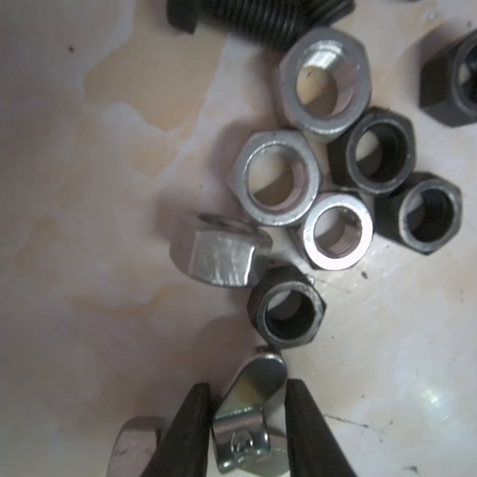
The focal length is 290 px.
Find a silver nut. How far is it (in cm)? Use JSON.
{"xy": [328, 49], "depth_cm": 7.3}
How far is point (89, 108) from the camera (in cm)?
7.9
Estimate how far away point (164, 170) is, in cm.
8.4
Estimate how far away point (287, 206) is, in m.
0.08
